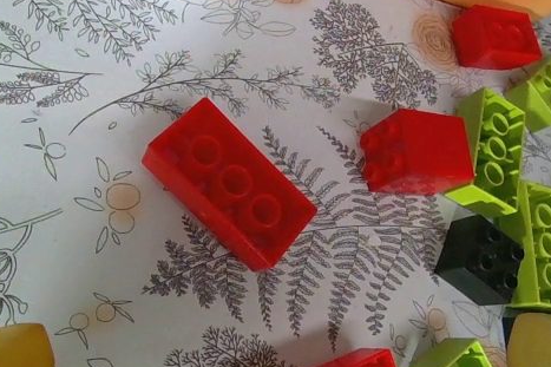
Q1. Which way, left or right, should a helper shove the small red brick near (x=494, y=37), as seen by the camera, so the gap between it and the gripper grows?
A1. right

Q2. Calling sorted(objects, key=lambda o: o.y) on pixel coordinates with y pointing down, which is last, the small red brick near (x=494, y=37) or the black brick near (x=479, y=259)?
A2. the black brick

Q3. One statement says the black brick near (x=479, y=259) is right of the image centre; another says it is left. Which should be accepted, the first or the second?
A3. the first

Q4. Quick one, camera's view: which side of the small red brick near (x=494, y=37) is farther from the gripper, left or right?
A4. right

